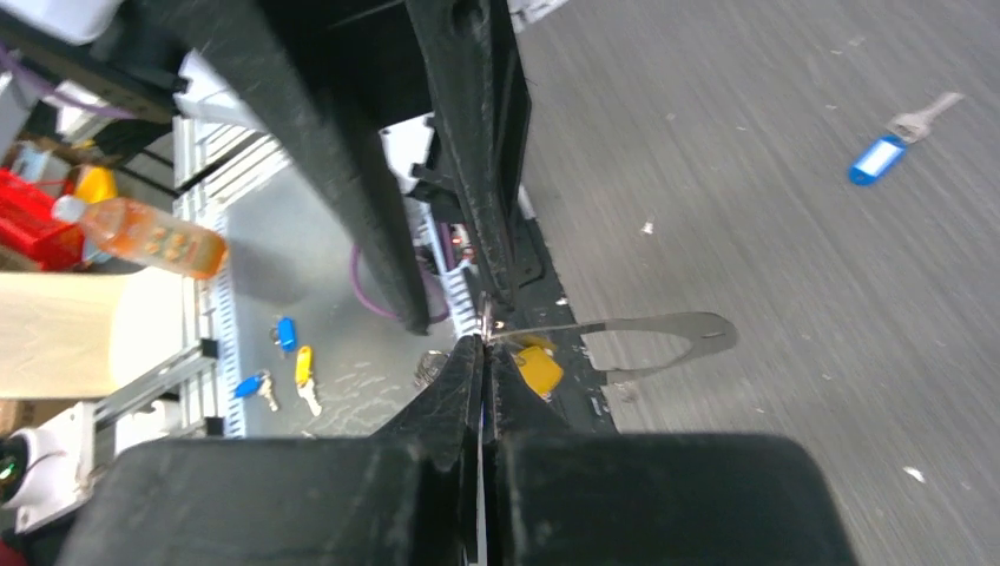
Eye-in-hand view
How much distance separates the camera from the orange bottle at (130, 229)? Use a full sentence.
The orange bottle at (130, 229) sits 652 millimetres from the camera.
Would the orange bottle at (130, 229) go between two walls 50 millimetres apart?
No.
